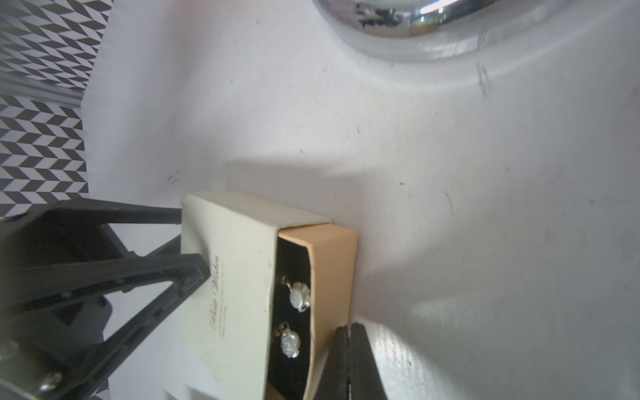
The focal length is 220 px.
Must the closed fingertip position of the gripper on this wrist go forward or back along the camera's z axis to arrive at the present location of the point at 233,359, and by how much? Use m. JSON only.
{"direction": "forward", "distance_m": 0.019}

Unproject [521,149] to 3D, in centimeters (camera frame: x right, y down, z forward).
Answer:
(6.2, -1.6, 7.1)

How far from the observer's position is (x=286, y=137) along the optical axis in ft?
0.414

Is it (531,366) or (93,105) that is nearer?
(531,366)

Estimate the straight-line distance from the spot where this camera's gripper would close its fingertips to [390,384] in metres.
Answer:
0.034

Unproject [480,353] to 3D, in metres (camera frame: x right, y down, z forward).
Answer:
(0.055, 0.050, 0.080)

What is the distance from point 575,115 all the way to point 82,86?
0.859 meters

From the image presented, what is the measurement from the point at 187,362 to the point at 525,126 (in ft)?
0.925

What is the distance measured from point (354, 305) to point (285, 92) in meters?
0.112

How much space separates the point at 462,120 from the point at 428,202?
0.029 m

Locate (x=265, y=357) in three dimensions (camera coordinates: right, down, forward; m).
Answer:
(-0.026, 0.061, 0.096)

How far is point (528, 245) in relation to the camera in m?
0.070

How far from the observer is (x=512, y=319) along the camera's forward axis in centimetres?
7.4

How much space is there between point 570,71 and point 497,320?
0.245 feet

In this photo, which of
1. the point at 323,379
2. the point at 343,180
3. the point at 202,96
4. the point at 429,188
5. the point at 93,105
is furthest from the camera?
the point at 93,105

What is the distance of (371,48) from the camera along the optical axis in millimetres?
91

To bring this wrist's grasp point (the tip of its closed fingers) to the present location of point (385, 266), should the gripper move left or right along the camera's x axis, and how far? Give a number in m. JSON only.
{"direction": "right", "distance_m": 0.021}

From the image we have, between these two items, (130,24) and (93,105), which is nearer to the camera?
(130,24)

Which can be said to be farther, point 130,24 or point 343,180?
point 130,24

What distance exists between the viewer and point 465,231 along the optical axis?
8.0cm

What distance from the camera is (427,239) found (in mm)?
87

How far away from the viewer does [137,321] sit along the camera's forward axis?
12.1cm

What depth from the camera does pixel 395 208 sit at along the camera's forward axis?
9.3 cm

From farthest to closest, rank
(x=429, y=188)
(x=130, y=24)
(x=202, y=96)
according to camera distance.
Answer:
(x=130, y=24) > (x=202, y=96) > (x=429, y=188)

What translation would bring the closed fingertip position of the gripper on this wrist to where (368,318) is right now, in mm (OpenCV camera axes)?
(15, -2, 10)

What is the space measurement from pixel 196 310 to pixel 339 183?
0.119 m

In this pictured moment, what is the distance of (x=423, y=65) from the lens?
86 millimetres
